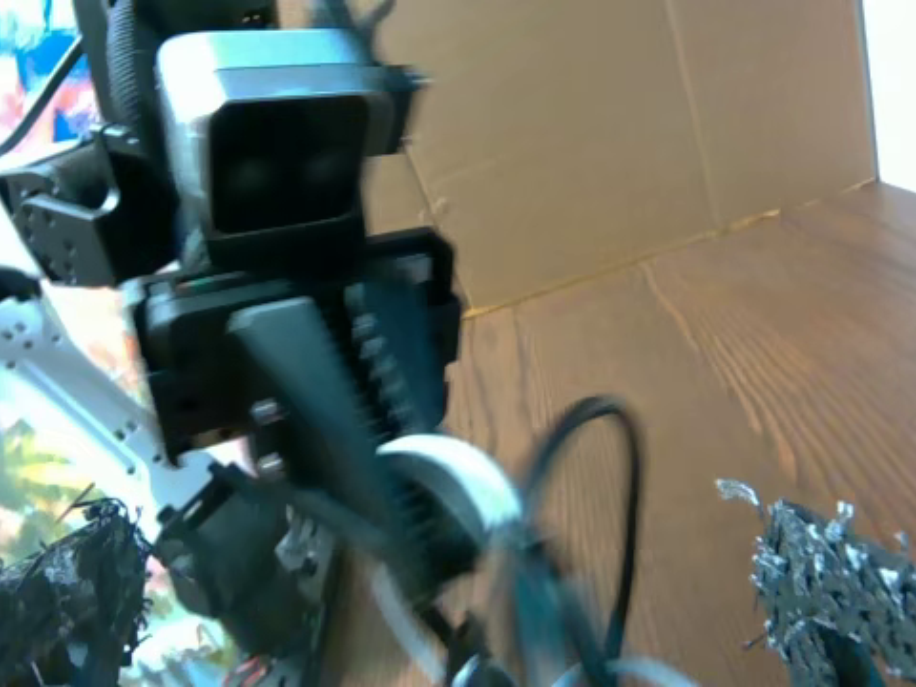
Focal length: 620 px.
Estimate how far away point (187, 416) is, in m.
0.176
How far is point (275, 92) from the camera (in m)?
0.125
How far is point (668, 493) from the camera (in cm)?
50.2
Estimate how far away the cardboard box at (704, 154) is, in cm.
85.9
